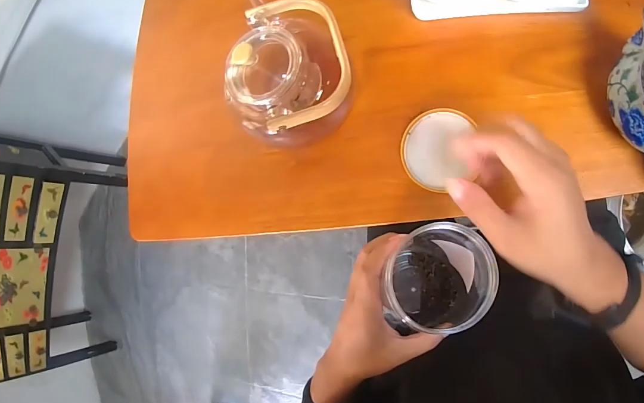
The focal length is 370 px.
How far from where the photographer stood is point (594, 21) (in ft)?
0.951

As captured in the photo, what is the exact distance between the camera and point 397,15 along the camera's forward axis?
37.3cm

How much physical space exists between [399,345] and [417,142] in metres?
0.199

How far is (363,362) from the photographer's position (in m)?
0.310

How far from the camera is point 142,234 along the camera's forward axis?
499 millimetres

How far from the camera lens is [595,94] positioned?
29.4 centimetres

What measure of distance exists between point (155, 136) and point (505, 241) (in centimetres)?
46.2

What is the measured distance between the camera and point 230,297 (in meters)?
1.297

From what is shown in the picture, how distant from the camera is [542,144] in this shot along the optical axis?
7.72 inches

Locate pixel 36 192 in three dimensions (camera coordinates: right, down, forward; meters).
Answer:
(-0.967, -0.012, 0.951)

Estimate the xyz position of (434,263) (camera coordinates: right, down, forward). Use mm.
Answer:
(117, 66, 371)

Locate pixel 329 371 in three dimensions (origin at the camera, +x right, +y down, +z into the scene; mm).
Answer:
(4, 165, 328)

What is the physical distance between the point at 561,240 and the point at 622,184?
18.4 centimetres

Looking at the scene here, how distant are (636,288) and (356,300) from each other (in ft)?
0.769

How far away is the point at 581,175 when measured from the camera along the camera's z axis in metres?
0.302

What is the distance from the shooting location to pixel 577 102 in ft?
0.995

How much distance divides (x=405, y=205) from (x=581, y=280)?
0.194 metres

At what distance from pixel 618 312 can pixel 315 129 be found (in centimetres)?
34.6
